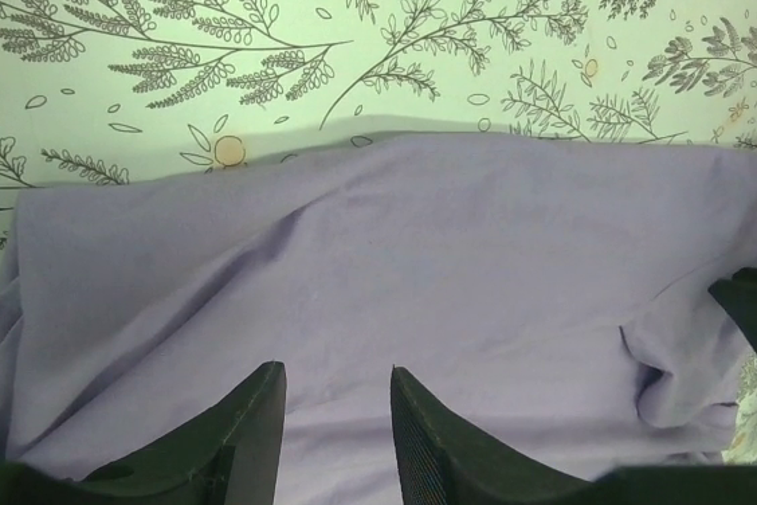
axial distance tip to the lavender cloth seen at (526, 271): 105 mm
the lavender cloth seen at (526, 271) left/right of gripper: Right
